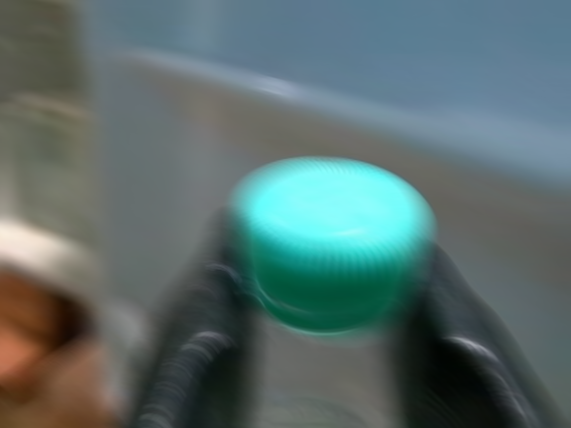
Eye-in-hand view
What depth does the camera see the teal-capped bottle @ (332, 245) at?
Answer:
5.7 centimetres
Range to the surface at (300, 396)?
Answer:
7.8 centimetres
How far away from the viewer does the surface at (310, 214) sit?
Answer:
6.3 centimetres
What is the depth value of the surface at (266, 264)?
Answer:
6.0 centimetres
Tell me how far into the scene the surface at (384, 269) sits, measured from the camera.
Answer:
5.8 centimetres
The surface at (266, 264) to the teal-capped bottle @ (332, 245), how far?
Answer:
1.2 centimetres
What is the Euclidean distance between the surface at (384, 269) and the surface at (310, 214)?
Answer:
1.5 centimetres
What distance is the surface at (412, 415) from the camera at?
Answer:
6.6 centimetres
